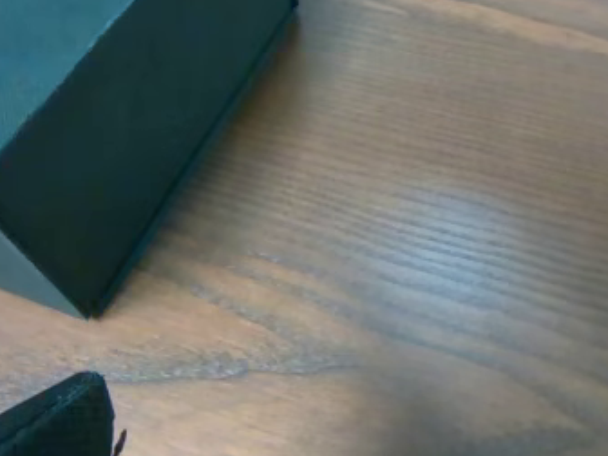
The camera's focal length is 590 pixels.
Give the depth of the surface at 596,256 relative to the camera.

It's 217 mm away.

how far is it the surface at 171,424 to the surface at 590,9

About 278 mm apart.

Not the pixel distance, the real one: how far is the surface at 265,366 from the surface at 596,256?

Roughly 132 mm.

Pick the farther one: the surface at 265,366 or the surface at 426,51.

That's the surface at 426,51.

